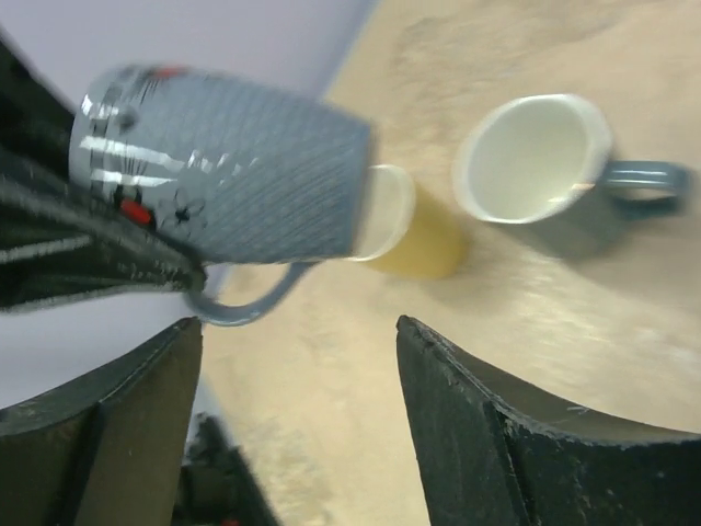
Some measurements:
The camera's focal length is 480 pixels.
Input: Would you need to slide right to line up with the handle at pixel (628, 174)? Reply YES or NO.
Output: YES.
Input: What is the separation between the fingertips and the grey mug at pixel (225, 159) in centimeters? Number only.
Output: 6.2
Input: How far ahead of the fingertips, along the gripper's axis, is the handle at pixel (628, 174) in centimeters? Number only.
Output: 11.9
